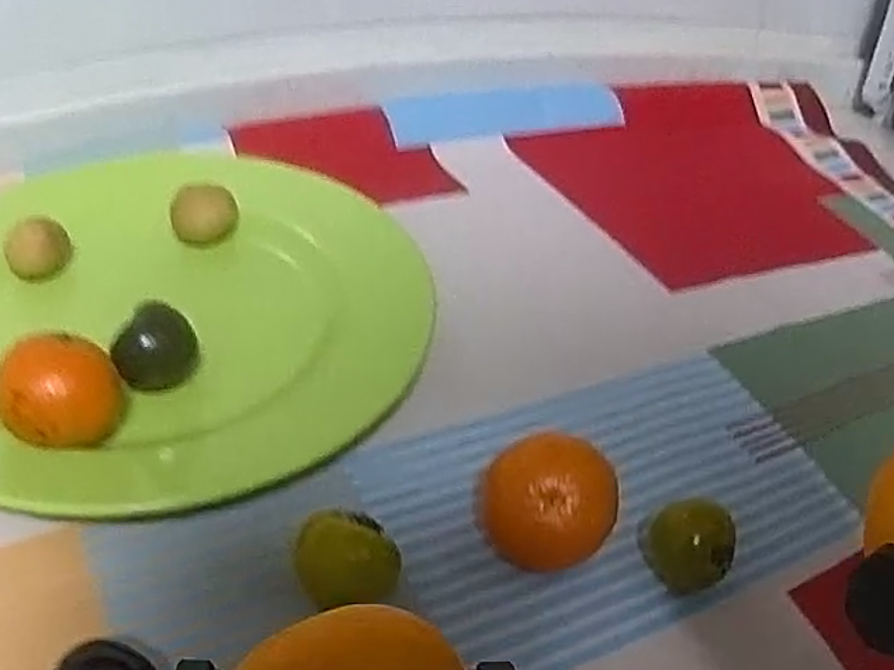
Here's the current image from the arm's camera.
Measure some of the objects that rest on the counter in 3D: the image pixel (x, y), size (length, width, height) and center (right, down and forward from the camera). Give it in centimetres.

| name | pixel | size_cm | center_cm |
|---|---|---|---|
| green lime | [689, 545] | [2.6, 2.1, 2.5] | [7.3, 6.4, 24.7] |

